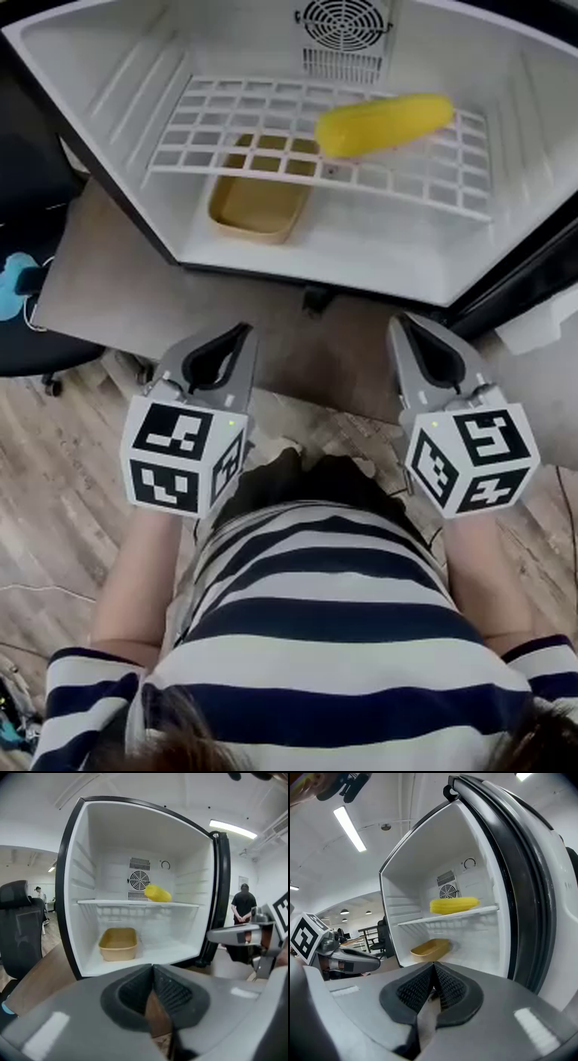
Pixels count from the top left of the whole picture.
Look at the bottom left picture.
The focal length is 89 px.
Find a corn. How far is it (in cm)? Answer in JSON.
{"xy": [157, 893], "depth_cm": 25.1}
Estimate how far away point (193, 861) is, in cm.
29.1
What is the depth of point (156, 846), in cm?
30.5
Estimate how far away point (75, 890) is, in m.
0.16
